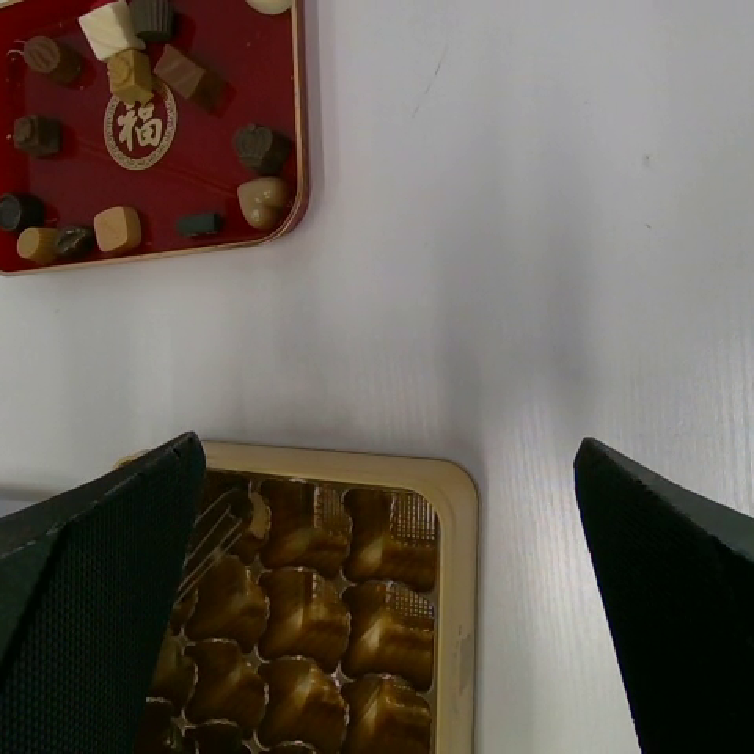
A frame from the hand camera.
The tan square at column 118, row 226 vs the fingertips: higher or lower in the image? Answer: The tan square at column 118, row 226 is higher in the image.
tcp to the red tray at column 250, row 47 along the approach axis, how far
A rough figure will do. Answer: Around 27 cm to go.
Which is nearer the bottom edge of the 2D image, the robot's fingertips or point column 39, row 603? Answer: Point column 39, row 603 is nearer the bottom of the 2D image than the robot's fingertips.
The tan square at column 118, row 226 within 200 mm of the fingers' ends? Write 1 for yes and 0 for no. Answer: 0
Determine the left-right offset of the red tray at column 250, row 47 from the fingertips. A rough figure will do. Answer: Should be 8 cm to the left.
